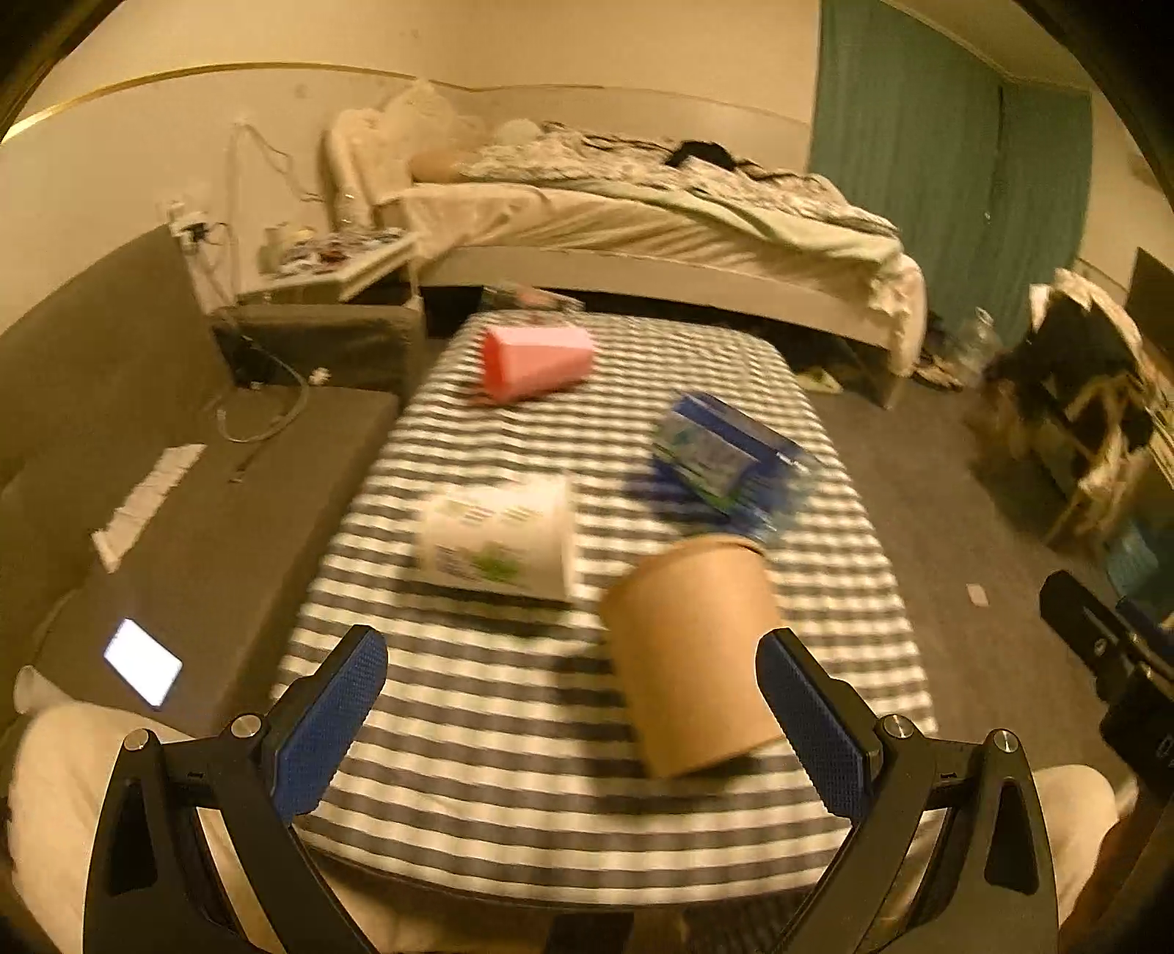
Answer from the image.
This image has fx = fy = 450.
For reaching the white printed paper cup located at (507, 538), does the pink cup located at (523, 362) go up or down in the picture? down
right or left: where does the white printed paper cup located at (507, 538) have to go to get to the blue packet? right
In the picture, does the path from the pink cup located at (523, 362) to the brown paper cup located at (687, 621) go down or up? down
To get to the blue packet, which way along the depth axis does the brown paper cup located at (687, 621) move, closer to the camera or farther from it? farther
Would a robot that picked up the white printed paper cup located at (507, 538) and carried it to the pink cup located at (523, 362) need to move it farther from the camera or closer to the camera? farther
